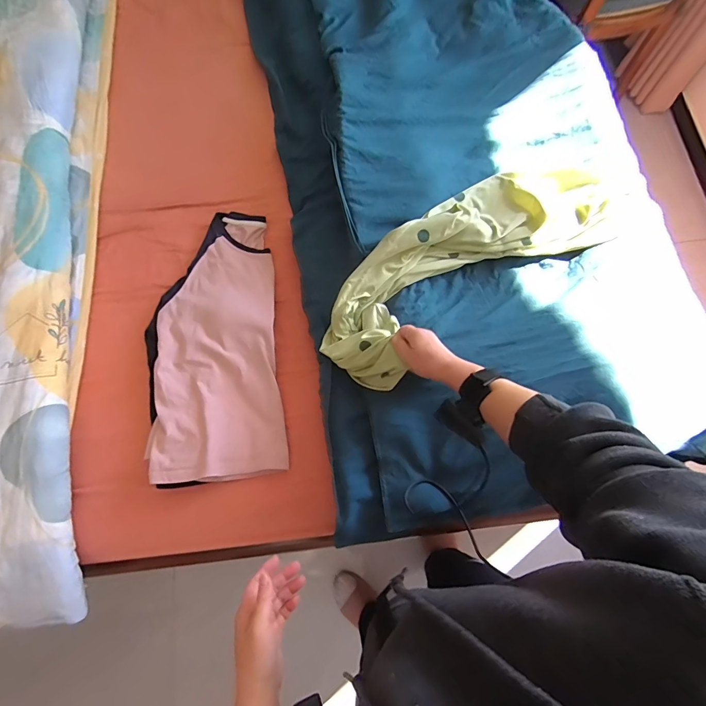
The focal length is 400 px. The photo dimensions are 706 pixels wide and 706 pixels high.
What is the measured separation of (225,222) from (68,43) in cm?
62.7

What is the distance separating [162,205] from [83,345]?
1.166 feet

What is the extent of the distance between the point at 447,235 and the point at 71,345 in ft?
2.43

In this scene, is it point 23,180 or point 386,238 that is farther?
point 23,180

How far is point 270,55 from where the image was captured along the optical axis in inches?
38.43

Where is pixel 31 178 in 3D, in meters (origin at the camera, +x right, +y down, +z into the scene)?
(-0.646, -0.351, 0.812)

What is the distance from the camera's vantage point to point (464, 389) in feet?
1.74

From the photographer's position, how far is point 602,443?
366 mm

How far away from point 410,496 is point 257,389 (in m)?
0.34

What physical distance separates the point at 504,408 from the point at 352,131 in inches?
23.92

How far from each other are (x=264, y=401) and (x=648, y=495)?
604 mm

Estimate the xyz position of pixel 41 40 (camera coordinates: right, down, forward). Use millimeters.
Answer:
(-732, -733, 949)

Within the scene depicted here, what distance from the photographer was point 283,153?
922mm

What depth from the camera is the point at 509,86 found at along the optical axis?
867 mm

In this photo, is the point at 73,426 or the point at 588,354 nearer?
the point at 588,354

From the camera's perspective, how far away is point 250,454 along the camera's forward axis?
723mm

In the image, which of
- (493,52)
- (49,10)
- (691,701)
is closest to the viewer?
(691,701)

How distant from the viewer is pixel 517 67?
2.837 ft

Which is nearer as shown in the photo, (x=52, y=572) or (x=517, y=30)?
(x=52, y=572)

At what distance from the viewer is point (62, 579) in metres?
0.68

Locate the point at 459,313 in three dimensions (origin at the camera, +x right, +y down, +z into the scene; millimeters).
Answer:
(198, -74, 748)

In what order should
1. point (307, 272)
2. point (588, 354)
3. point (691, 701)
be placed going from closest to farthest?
point (691, 701) < point (588, 354) < point (307, 272)

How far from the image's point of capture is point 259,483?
73.2 cm
